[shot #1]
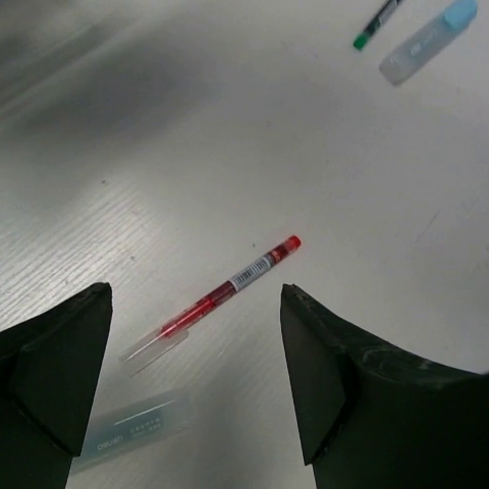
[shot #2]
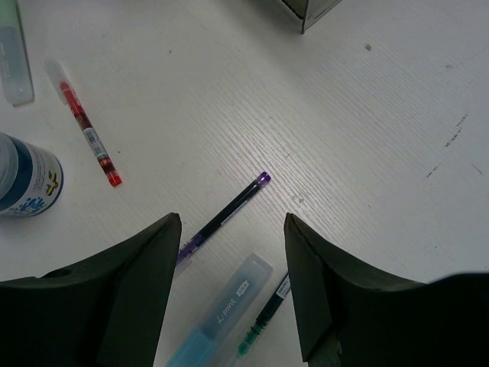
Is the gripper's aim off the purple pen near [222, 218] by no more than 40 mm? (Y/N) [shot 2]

N.

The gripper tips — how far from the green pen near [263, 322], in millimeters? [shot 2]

Looks like 129 mm.

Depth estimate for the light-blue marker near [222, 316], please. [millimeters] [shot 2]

It's about 234 mm away.

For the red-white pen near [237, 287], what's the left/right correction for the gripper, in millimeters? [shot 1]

Approximately 23 mm right.

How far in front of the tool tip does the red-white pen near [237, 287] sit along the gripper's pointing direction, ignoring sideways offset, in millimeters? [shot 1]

63 mm in the pointing direction.

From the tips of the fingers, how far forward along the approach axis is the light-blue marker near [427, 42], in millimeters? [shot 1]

About 271 mm along the axis.

